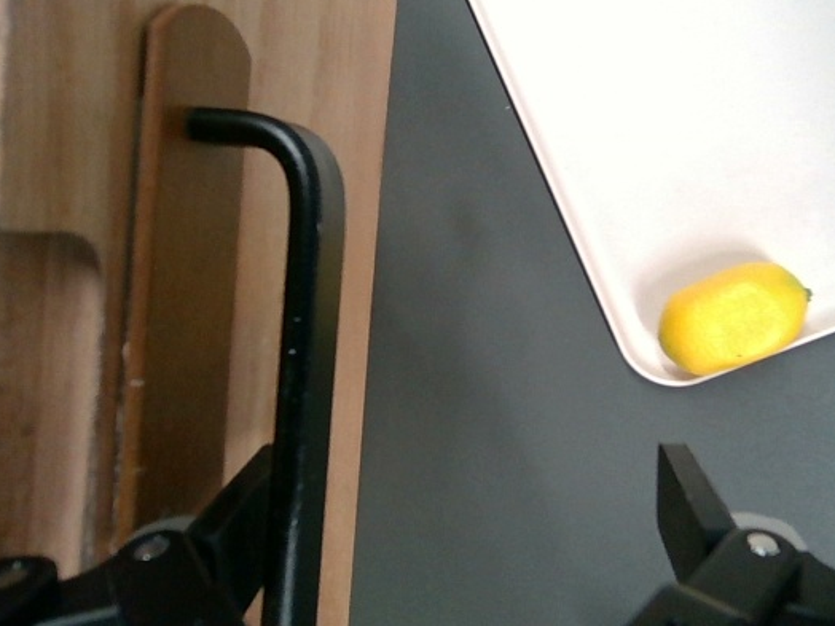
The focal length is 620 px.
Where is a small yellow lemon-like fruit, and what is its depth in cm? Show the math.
Pixel: (736, 316)
Edge pixels: (662, 344), (807, 290)
Size in pixels = sqrt((807 - 662)^2 + (344 - 290)^2) = 155 px
Real size ≈ 8.3 cm
Depth = focal length * real size / size in pixels = 620 * 8.3 / 155 = 33.2 cm
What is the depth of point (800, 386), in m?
0.363
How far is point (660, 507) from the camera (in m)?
0.134
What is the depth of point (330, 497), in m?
0.214
